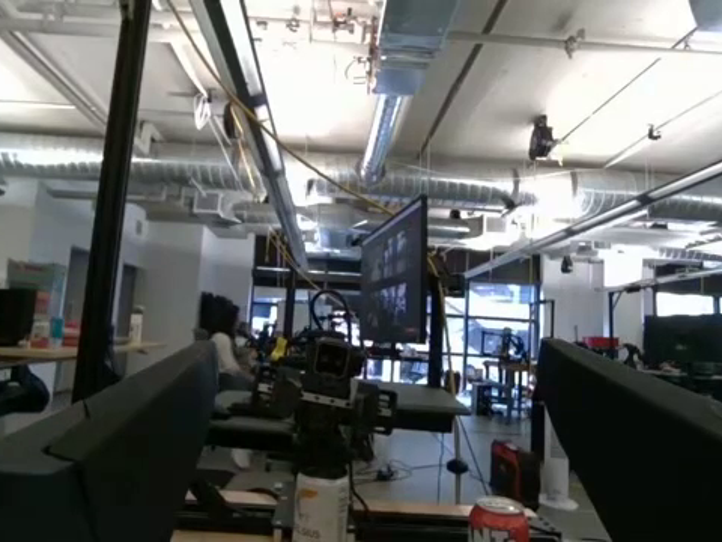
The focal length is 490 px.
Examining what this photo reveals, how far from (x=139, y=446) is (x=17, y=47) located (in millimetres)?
3716

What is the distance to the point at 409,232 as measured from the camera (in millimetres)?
1274

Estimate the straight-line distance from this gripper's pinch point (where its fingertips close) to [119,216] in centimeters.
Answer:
76.3

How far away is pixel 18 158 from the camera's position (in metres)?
3.928

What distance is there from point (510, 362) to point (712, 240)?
2.327m

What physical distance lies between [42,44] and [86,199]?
2.500 m

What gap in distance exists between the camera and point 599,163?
4069 millimetres

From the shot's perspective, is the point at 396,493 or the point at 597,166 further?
the point at 597,166

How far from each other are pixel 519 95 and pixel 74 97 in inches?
121.18

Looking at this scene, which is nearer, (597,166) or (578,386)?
(578,386)

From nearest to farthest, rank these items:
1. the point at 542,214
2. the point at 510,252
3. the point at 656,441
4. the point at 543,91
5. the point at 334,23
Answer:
the point at 656,441
the point at 334,23
the point at 543,91
the point at 542,214
the point at 510,252

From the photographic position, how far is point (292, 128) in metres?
3.759

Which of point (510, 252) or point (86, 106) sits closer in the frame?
point (86, 106)

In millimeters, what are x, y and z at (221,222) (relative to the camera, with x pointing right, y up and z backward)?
(-1499, 524, -5175)

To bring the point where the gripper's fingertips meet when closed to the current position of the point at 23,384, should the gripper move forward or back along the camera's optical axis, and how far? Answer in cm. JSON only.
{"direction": "forward", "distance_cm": 79.2}

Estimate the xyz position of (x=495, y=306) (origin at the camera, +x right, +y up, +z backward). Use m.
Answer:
(1.404, -0.372, -5.172)

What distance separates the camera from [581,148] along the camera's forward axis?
386.5 centimetres

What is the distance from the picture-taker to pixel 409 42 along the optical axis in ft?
7.635

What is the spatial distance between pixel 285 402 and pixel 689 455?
1.662ft

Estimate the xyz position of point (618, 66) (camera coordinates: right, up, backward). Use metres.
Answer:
(1.491, 1.179, -2.877)

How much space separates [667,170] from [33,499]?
4850 mm

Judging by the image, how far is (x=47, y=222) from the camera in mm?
4807

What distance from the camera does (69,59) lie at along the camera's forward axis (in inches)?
121.55

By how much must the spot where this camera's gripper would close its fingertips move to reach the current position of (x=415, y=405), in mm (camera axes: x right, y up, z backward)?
(127, -309, -1081)

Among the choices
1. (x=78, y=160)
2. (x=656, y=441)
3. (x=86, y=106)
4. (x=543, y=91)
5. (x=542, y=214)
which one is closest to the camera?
(x=656, y=441)

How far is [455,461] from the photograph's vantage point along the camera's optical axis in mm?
1430

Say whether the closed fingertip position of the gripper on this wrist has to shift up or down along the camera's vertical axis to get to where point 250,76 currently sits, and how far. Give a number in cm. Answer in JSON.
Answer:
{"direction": "up", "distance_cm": 90.1}
